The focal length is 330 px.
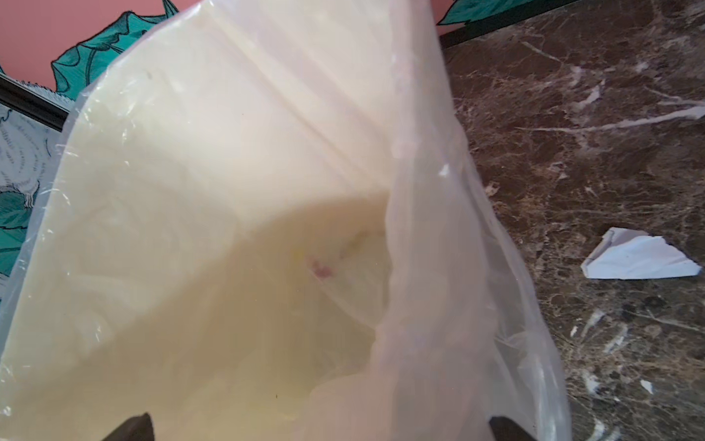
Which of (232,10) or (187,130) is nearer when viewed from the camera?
(232,10)

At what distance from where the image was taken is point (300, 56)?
0.175 meters

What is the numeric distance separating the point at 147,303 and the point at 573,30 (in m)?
0.435

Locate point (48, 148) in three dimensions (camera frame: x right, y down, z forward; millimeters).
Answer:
(-571, -126, 573)

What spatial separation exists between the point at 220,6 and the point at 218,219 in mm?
139

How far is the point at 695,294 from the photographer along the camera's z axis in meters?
0.256

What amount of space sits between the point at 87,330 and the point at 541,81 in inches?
16.77

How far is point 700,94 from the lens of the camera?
29.3cm

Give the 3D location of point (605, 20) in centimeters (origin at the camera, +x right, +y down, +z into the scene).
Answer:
(22.4, -16.7, 34.0)

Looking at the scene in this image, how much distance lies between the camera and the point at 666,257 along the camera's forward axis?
25.9 centimetres

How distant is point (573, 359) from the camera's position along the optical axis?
270 millimetres

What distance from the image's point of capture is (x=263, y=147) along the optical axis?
0.229 m

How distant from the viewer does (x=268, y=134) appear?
222 mm

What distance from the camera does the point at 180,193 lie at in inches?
8.81

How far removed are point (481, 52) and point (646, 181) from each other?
19.2 cm

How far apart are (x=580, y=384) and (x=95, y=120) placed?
370mm

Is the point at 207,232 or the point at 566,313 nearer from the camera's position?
the point at 207,232

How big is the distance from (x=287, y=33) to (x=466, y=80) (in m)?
0.271

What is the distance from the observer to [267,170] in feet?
0.802

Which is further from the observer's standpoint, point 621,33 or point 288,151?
point 621,33

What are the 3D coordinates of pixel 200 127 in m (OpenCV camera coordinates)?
(-0.098, -0.055, 0.206)

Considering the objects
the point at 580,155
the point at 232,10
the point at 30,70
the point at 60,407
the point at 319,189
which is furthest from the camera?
the point at 30,70

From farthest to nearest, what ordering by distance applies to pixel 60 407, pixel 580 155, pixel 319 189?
pixel 580 155 → pixel 319 189 → pixel 60 407
